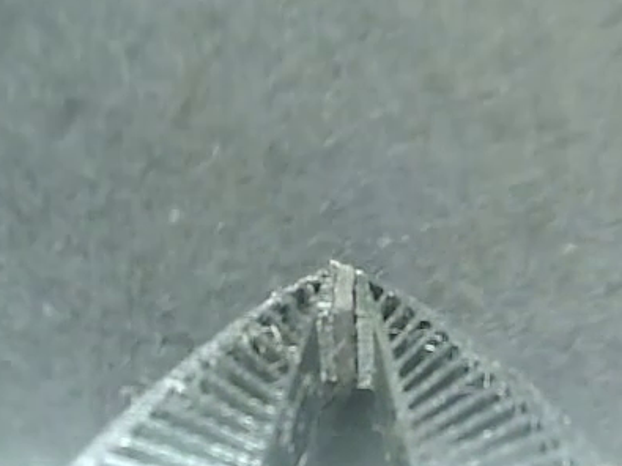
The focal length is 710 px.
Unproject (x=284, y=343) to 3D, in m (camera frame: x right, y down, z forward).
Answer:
(-0.004, 0.016, 0.109)

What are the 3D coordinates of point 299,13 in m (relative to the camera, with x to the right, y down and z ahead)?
(-0.002, -0.041, 0.133)

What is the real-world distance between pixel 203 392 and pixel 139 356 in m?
0.046

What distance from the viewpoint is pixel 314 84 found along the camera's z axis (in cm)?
13.3

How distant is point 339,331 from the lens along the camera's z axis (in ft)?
0.397

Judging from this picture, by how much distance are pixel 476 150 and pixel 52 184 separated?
0.080m

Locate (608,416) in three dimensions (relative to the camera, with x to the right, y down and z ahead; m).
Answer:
(0.055, 0.034, 0.131)

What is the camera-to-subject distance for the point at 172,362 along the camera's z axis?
14.1cm

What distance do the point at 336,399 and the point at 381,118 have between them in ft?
0.167

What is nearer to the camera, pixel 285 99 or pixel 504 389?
pixel 504 389

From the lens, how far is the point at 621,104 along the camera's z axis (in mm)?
126

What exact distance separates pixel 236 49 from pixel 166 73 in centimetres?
1.4

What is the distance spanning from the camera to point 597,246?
129mm

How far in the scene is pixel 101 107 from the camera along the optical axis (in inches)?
5.46

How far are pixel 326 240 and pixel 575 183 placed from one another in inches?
1.87

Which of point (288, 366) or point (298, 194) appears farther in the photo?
point (298, 194)

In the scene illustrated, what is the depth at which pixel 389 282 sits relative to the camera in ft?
0.442

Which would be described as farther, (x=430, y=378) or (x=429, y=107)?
(x=429, y=107)

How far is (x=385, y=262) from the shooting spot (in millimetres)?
134

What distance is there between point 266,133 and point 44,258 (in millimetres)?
48

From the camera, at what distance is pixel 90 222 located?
14.1 cm
